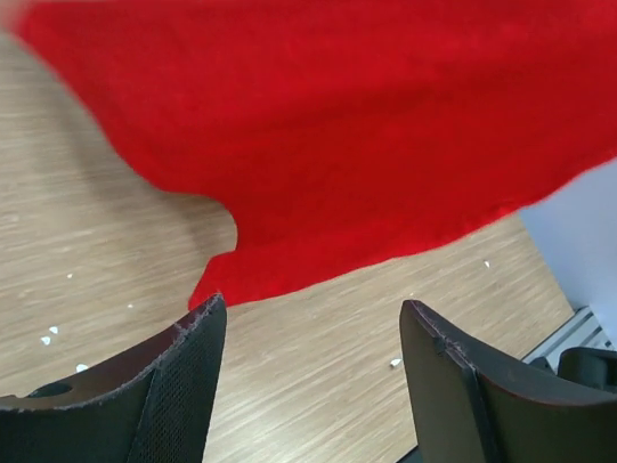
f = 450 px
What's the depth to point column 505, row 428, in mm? It's roughly 65 millimetres from the lens.
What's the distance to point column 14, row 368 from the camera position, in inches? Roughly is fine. It's about 14 inches away.
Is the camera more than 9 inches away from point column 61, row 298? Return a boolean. True
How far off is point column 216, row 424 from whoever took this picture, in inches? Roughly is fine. I'd say 17 inches.
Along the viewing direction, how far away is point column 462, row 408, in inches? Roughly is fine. Looks like 3 inches.
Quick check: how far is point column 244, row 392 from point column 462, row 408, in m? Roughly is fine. About 0.39 metres, straight-line.
